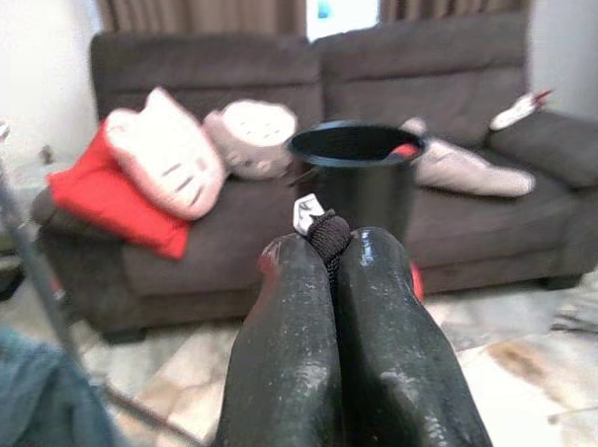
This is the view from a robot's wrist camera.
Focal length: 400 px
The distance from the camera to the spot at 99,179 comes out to one hundred one centimetres.
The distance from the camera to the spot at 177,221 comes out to one hundred eight centimetres.
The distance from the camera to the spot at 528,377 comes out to one hundred twelve centimetres.
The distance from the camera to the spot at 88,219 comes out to ninety-nine centimetres.
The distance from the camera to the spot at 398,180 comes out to eighty-one centimetres.
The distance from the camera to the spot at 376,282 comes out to seven centimetres.
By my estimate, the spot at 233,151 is one hundred twenty-eight centimetres from the camera.
